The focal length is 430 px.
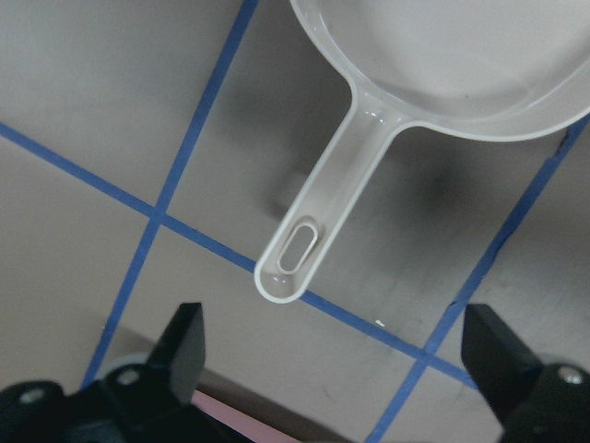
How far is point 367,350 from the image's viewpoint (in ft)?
1.11

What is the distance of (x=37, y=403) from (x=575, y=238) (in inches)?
13.37

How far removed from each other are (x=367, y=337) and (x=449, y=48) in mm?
220

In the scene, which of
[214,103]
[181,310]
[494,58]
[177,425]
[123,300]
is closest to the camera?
[177,425]

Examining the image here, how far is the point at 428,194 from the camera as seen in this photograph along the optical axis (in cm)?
31.9

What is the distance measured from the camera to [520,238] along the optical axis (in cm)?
31.5

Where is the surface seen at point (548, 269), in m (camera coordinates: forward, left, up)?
(0.315, -0.185, -0.036)

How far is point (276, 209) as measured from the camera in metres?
0.33

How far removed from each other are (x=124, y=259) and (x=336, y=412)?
0.21 m

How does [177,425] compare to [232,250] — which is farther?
[232,250]

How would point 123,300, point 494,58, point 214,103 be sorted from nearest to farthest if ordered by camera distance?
point 494,58 < point 214,103 < point 123,300

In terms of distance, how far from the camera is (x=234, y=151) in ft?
1.09

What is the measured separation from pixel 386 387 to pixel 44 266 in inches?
11.83

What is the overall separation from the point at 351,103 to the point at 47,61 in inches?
9.66

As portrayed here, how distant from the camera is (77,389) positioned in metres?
0.37

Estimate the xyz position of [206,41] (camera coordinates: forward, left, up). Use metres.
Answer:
(0.326, 0.071, 0.137)

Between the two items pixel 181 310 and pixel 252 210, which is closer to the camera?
pixel 181 310

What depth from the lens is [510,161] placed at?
0.31m

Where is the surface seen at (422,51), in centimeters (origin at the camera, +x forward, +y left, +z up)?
(29.2, -8.5, 11.6)

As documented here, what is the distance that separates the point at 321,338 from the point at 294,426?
0.08 meters

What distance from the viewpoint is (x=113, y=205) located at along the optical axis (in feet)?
1.14

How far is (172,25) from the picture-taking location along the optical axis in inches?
12.87

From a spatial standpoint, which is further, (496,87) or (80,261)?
(80,261)
